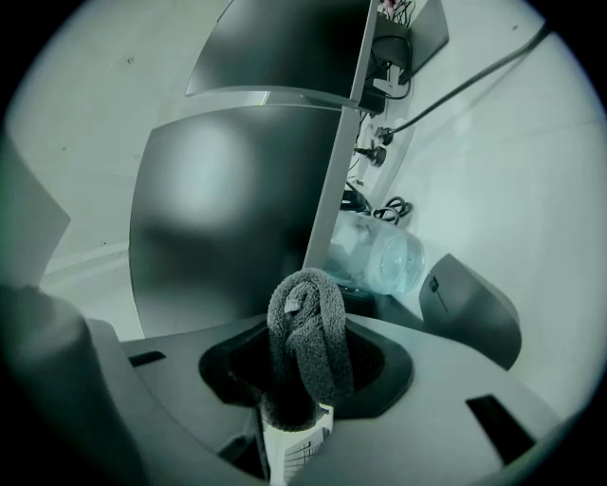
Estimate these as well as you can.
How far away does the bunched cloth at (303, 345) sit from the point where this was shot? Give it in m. 0.068 metres
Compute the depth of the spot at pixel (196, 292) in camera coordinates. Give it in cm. 13.7 centimetres
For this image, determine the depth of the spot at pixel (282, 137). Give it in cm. 10.7 centimetres
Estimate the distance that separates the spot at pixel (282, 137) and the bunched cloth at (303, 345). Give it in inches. 6.0 inches
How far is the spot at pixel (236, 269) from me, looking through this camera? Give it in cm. 12.4 centimetres
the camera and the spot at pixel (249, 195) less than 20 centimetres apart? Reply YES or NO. YES
